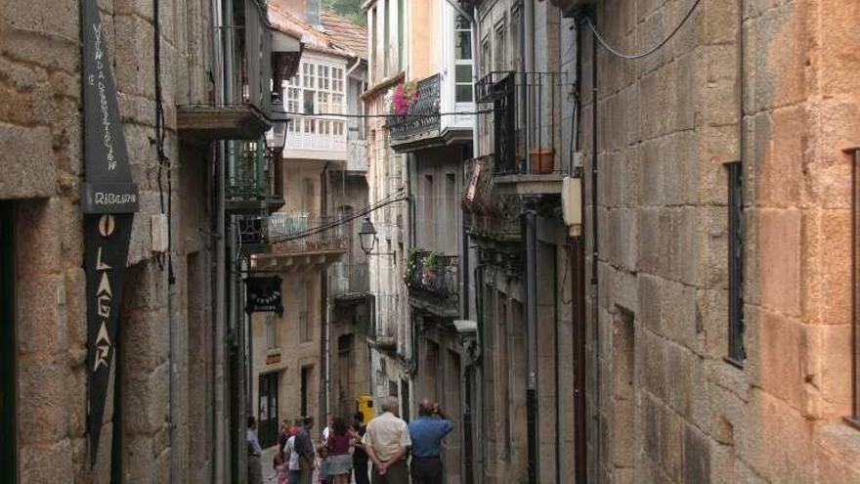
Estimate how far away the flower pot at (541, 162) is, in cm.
1371.9
